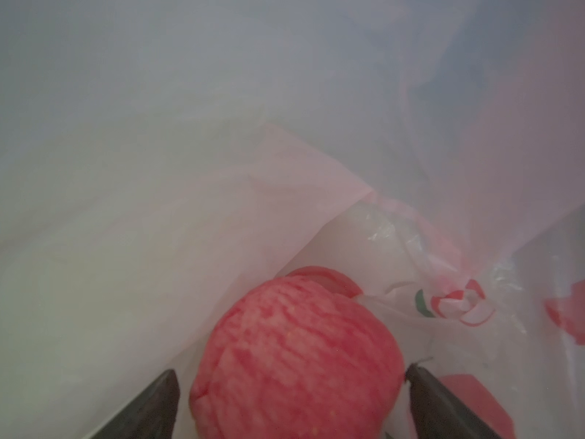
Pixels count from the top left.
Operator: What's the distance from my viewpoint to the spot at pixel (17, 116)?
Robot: It's roughly 207 mm from the lens.
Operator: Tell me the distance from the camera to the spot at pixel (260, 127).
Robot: Close to 198 mm.
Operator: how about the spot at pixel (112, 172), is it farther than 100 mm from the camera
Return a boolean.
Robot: True
